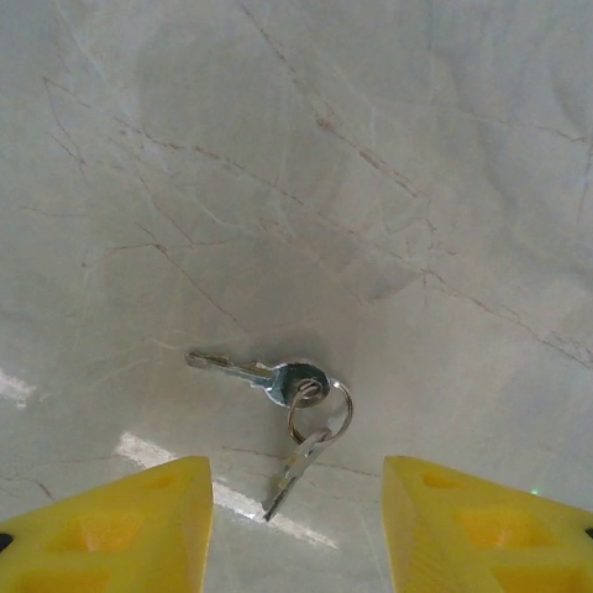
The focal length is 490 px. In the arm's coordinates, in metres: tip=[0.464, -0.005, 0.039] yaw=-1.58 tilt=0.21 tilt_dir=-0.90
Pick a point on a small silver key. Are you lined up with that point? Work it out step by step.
Small silver key: at (282, 382)
Going straight down, the gripper lands at: (284, 430)
Gap right in the picture ≈ -0.001 m
Gap up in the picture ≈ 0.013 m
Picture right, in the arm's axes = (cos(yaw), sin(yaw)) = (cos(-1.58), sin(-1.58)) = (-0.009, -1.000)
Picture up, in the arm's axes = (-sin(yaw), cos(yaw)) = (1.000, -0.009)
Move = gap right × picture right + gap up × picture up = -0.001 × (-0.009, -1.000) + 0.013 × (1.000, -0.009) = (0.013, 0.001) m
Target = tip + move = (0.464, -0.005) + (0.013, 0.001) = (0.477, -0.004) m
Length of the move = √(0.013² + 0.001²) = 0.013 m
Lined up (within 0.02 m)? 0.013 < 0.02, so yes
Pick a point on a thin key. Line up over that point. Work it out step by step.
Thin key: at (309, 450)
Going straight down, the gripper lands at: (284, 430)
Gap right in the picture ≈ 0.005 m
Gap up in the picture ≈ -0.007 m
Picture right, in the arm's axes = (cos(yaw), sin(yaw)) = (cos(-1.58), sin(-1.58)) = (-0.009, -1.000)
Picture up, in the arm's axes = (-sin(yaw), cos(yaw)) = (1.000, -0.009)
Move = gap right × picture right + gap up × picture up = 0.005 × (-0.009, -1.000) + (-0.007) × (1.000, -0.009) = (-0.007, -0.005) m
Target = tip + move = (0.464, -0.005) + (-0.007, -0.005) = (0.457, -0.010) m
Length of the move = √((-0.007)² + (-0.005)²) = 0.009 m
Lined up before the move (within 0.02 m)? 0.009 < 0.02, so yes
